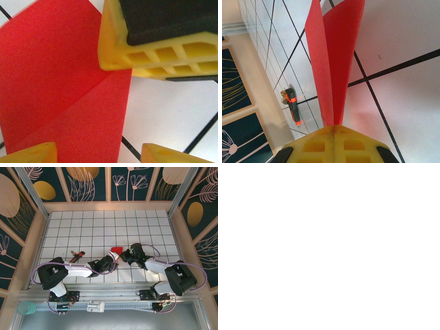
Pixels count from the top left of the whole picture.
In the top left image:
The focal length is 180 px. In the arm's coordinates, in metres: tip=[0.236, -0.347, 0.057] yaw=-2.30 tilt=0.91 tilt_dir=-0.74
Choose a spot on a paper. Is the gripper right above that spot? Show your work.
Paper: pixel (56, 71)
Spot straight below the gripper: (97, 158)
Gap right in the image ≈ -0.035 m
Gap up in the image ≈ 0.068 m
Image right, in the arm's axes = (cos(yaw), sin(yaw)) = (cos(-2.30), sin(-2.30)) = (-0.666, -0.746)
Image up, in the arm's axes = (-sin(yaw), cos(yaw)) = (0.746, -0.666)
Move = gap right * image right + gap up * image up = -0.035 * (-0.666, -0.746) + 0.068 * (0.746, -0.666) = (0.074, -0.019) m
Goal = tip + move = (0.236, -0.347) + (0.074, -0.019) = (0.310, -0.366) m
Length of the move = sqrt(0.074^2 + (-0.019)^2) = 0.076 m
Lined up (within 0.02 m)? 0.076 >= 0.02, so no
